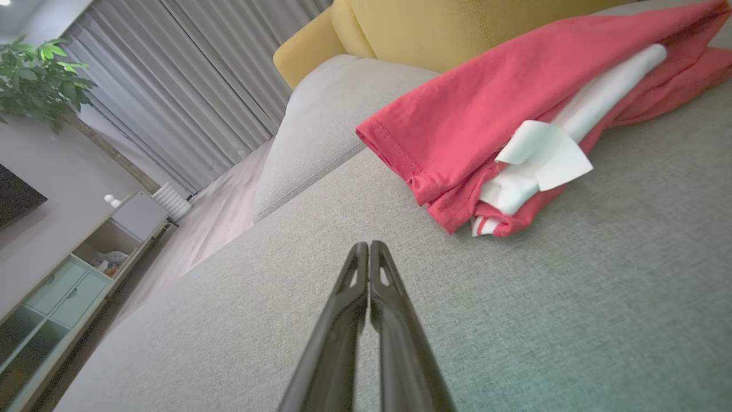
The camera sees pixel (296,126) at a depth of 88.2cm.
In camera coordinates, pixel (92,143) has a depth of 274.2cm.
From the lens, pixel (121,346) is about 39.7cm away.
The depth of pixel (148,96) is 310.8cm.
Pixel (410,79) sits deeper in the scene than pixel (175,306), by 25.5cm.
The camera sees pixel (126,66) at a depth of 292.2cm.
